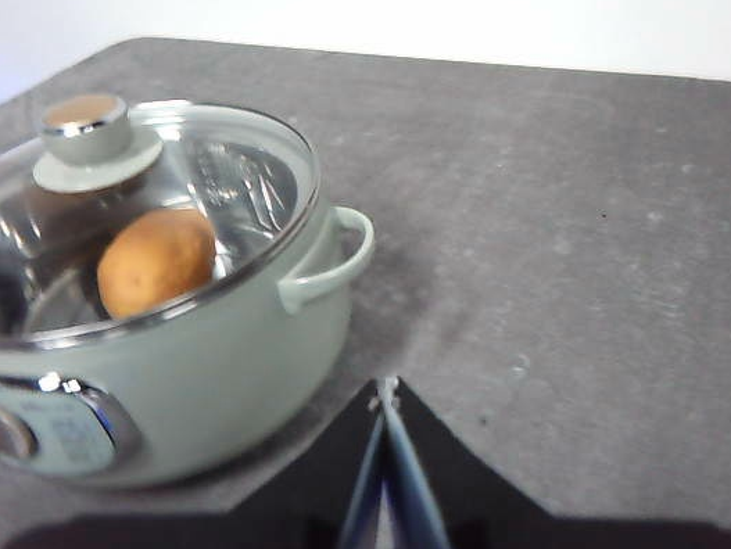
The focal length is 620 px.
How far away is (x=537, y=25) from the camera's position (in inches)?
28.84

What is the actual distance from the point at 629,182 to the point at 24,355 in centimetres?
48.7

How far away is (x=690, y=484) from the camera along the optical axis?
33.7cm

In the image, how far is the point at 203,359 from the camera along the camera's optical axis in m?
0.31

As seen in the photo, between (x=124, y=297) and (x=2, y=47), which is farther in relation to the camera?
(x=2, y=47)

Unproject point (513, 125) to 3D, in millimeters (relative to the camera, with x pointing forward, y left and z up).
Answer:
(657, -157, 158)

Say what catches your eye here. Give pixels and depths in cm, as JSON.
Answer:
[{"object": "orange-brown potato", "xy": [156, 259], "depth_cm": 38.4}]

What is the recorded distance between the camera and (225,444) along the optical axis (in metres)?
0.35

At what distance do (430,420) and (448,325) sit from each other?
0.35 meters

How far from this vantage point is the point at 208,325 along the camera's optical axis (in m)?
0.30

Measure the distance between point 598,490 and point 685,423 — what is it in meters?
0.07

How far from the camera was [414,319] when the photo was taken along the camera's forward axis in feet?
1.51

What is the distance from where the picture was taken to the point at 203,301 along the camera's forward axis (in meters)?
0.30

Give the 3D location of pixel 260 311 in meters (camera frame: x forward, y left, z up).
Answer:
(0.320, 0.054, -0.019)

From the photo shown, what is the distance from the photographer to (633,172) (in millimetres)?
566

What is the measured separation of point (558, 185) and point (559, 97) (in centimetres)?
17.6

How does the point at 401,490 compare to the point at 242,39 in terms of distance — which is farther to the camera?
the point at 242,39

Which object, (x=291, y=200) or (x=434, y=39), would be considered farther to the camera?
(x=434, y=39)
